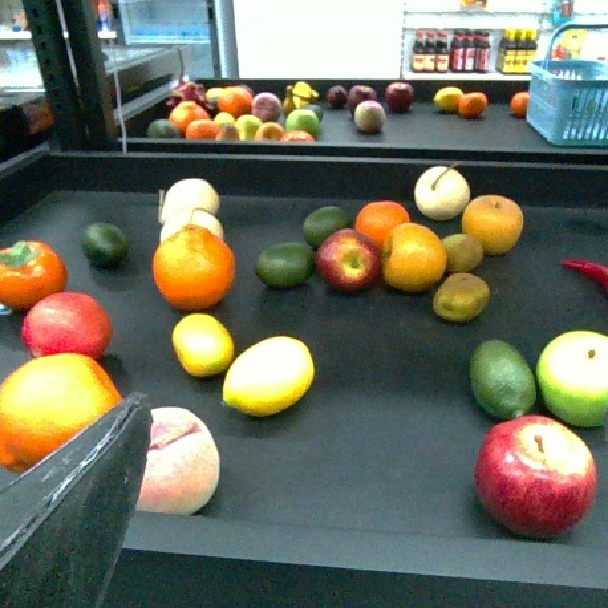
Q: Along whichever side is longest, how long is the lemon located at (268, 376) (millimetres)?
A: Roughly 95 mm.
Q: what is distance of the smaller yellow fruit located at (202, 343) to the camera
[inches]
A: Roughly 21.2 in.
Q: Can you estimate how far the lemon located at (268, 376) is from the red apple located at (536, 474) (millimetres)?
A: Roughly 241 mm.
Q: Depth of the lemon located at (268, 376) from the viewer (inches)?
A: Roughly 19.2 in.
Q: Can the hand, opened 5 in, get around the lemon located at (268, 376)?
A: Yes.
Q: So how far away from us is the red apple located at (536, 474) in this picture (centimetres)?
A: Roughly 35.7 cm.
